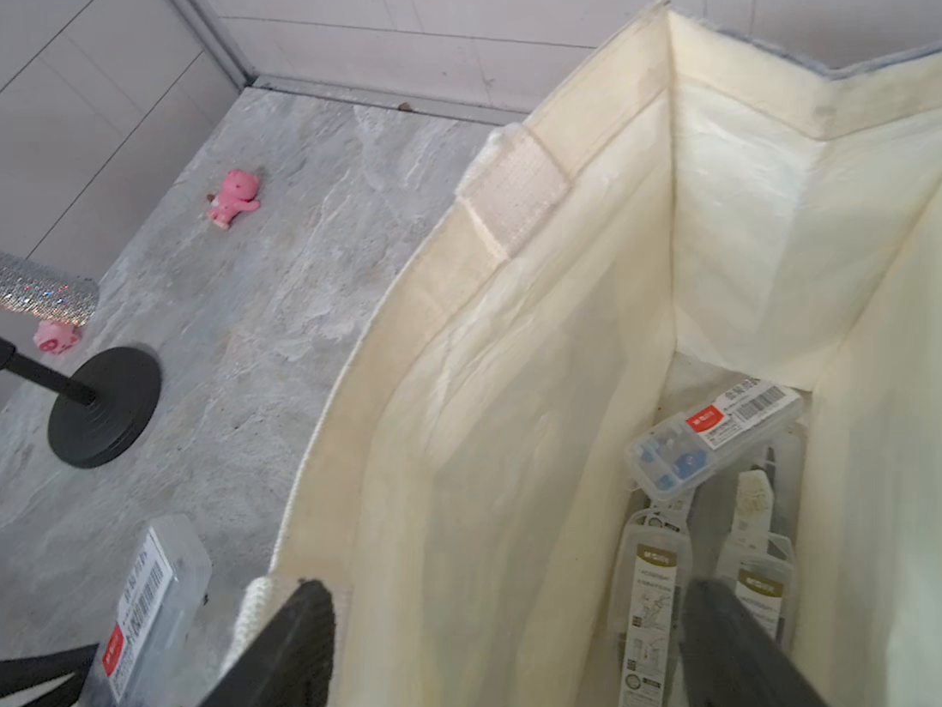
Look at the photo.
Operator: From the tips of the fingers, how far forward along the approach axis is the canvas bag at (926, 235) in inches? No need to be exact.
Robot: Approx. 7 inches
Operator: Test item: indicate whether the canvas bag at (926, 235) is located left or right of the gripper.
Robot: Right
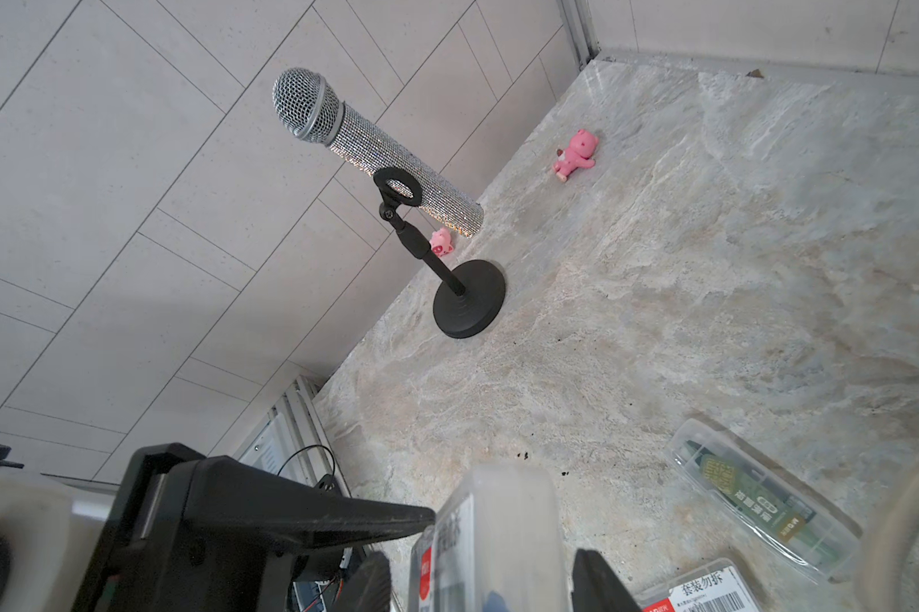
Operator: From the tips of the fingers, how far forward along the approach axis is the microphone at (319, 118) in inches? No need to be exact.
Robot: Approx. 12 inches
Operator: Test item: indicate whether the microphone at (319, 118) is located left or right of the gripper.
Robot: Left
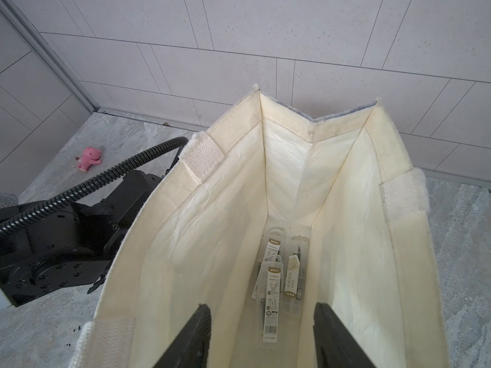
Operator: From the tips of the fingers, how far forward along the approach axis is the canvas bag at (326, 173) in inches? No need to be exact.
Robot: Approx. 8 inches
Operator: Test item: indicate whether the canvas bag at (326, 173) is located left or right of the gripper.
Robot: Right
